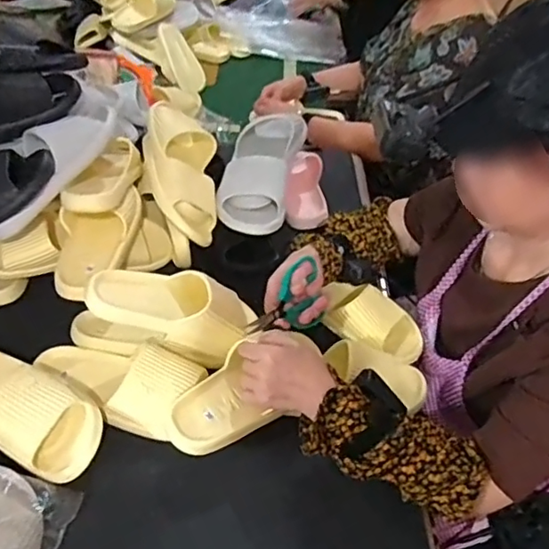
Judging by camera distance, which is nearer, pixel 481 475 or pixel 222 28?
pixel 481 475

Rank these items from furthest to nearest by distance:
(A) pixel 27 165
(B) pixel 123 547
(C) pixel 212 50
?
(C) pixel 212 50 → (A) pixel 27 165 → (B) pixel 123 547

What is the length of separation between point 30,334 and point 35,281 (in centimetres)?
8.1

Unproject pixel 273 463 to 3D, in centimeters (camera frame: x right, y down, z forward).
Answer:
(-0.1, 22.2, 64.1)

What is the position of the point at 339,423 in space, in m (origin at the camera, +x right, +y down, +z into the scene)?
(0.071, 0.165, 0.608)

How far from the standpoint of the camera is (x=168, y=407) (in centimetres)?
66.0

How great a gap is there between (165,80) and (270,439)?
1.27m

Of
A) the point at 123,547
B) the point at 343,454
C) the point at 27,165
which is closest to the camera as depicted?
the point at 123,547

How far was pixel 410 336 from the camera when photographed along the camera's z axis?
815 mm

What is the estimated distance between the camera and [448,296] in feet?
2.67

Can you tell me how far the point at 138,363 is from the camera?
683mm

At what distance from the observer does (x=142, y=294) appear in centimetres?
72.5

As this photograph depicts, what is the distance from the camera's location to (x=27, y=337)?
830mm

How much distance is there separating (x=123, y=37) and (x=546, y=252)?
147.3 cm

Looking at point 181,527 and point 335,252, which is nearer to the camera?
point 181,527

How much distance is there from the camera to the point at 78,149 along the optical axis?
2.566 ft

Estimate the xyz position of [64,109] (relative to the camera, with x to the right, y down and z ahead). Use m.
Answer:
(-0.300, -0.232, 0.813)

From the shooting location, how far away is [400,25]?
1440mm

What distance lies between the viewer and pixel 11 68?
0.80 m

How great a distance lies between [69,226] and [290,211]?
0.41 meters

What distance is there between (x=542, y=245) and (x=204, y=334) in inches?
16.37

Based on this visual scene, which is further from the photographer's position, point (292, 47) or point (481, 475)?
point (292, 47)

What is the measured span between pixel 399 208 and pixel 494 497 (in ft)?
1.55
